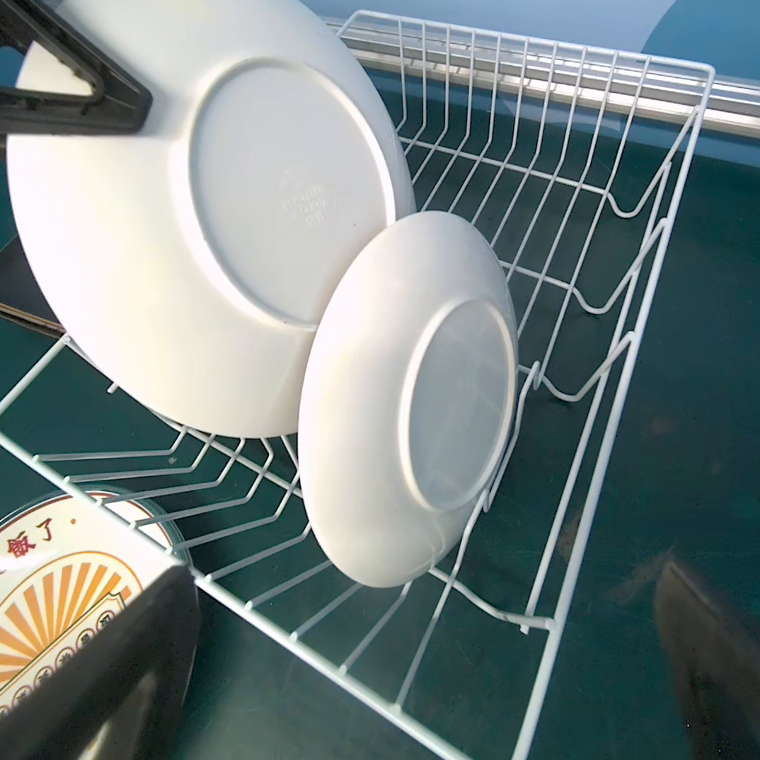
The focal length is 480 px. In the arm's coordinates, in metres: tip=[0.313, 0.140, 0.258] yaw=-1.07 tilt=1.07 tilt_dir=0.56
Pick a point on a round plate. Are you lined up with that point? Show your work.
Round plate: pixel (47, 577)
Going straight down, the gripper lands at: (455, 649)
Offset right in the picture ≈ -0.287 m
Offset up in the picture ≈ 0.038 m
Picture right, in the arm's axes = (cos(yaw), sin(yaw)) = (cos(-1.07), sin(-1.07)) = (0.480, -0.877)
Picture up, in the arm's axes = (-sin(yaw), cos(yaw)) = (0.877, 0.480)
Move = offset right × picture right + offset up × picture up = -0.287 × (0.480, -0.877) + 0.038 × (0.877, 0.480) = (-0.104, 0.270) m
Target = tip + move = (0.313, 0.140) + (-0.104, 0.270) = (0.209, 0.410) m
Distance to move = √((-0.104)² + 0.270²) = 0.289 m
Lined up (within 0.02 m)? 0.289 ≥ 0.02, so no
